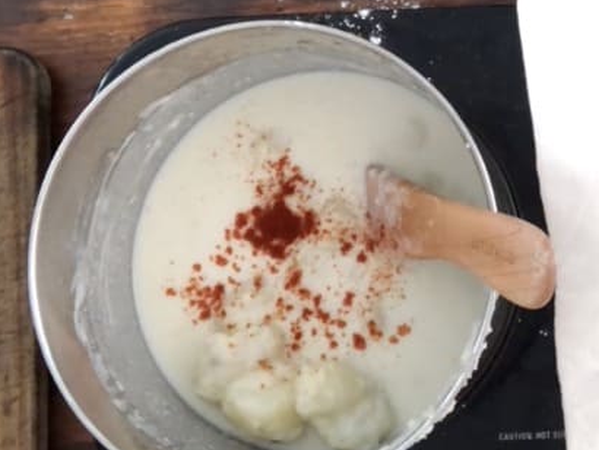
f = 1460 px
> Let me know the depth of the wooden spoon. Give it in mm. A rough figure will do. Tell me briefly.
I'd estimate 627 millimetres.
